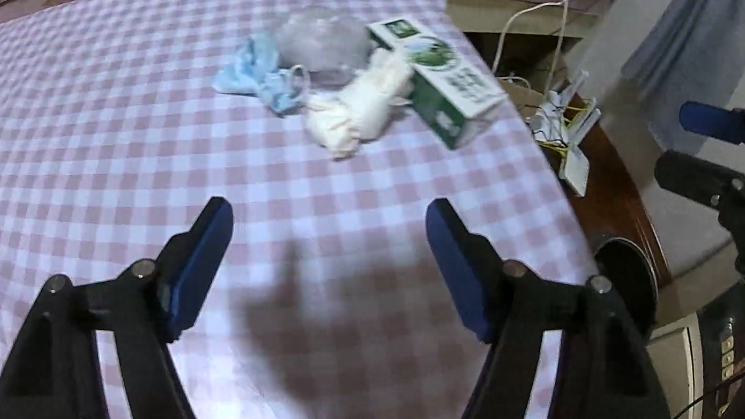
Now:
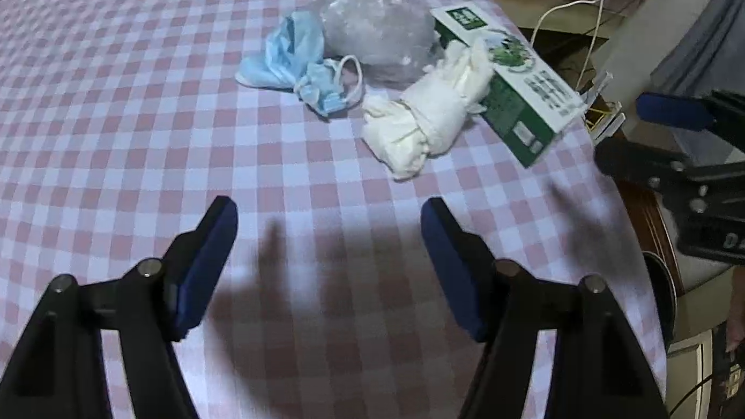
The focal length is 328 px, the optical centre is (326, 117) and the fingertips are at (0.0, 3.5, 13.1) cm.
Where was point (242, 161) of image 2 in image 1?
[217, 149]
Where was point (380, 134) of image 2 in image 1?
[319, 124]
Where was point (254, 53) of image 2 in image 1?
[228, 66]
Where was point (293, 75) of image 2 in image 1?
[256, 82]
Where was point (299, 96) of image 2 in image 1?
[261, 98]
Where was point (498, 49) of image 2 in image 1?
[425, 52]
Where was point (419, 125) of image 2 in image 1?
[350, 116]
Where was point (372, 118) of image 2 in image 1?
[314, 112]
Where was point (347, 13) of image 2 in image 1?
[295, 32]
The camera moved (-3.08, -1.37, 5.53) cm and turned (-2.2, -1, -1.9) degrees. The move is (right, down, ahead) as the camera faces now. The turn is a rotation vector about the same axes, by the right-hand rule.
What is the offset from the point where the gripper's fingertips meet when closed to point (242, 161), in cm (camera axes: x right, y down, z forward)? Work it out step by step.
Match in image 1: (217, 149)
Lens distortion: small
Corrected for the turn = (217, 149) rotated by (2.2, 1, 1.9) degrees = (223, 133)
Shift in y = 133 - 161 = -28 px
Pixels from centre = 133 - 117 = 16 px
Depth = (focal length · move down - pixels from centre · move ahead) / shift = (328 · (-1.37) - 16 · 5.53) / (-28) = (-449.36 - 88.48) / (-28) = -537.84 / (-28) = 19.2 cm
Right of the camera ≈ -5.1 cm
Down from the camera ≈ 2.7 cm
Offset = (right, down, depth) - fingertips = (-5.1, 2.7, 19.2) - (0.0, 3.5, 13.1) = (-5.1, -0.8, 6.1) cm
Between the fingers? no
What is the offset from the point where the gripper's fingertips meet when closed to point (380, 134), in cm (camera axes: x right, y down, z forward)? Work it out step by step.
Match in image 1: (319, 124)
Lens distortion: small
Corrected for the turn = (319, 124) rotated by (2.2, 1, 1.9) degrees = (325, 111)
Shift in x = 325 - 380 = -55 px
Pixels from centre = 325 - 326 = -1 px
Depth = (focal length · move right - pixels from centre · move ahead) / shift = (328 · (-3.08) - (-1) · 5.53) / (-55) = (-1010.24 - (-5.53)) / (-55) = -1004.71 / (-55) = 18.3 cm
Right of the camera = (x - centre x) · depth / focal length = (380 - 326) · 18.3 / 328 = 3.0 cm
Down from the camera = (y - centre y) · depth / focal length = (134 - 117) · 18.3 / 328 = 0.9 cm
Offset = (right, down, depth) - fingertips = (3.0, 0.9, 18.3) - (0.0, 3.5, 13.1) = (3.0, -2.6, 5.2) cm
Between the fingers? no
